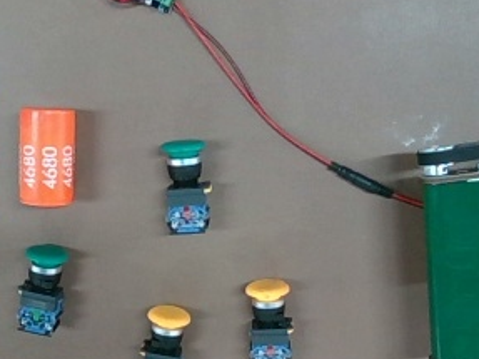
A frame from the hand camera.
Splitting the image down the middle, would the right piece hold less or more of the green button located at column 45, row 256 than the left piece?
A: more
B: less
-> B
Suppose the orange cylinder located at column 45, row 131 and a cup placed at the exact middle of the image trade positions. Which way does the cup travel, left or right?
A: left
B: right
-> A
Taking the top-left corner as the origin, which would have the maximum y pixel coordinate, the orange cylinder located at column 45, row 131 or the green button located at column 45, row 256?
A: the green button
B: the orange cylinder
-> A
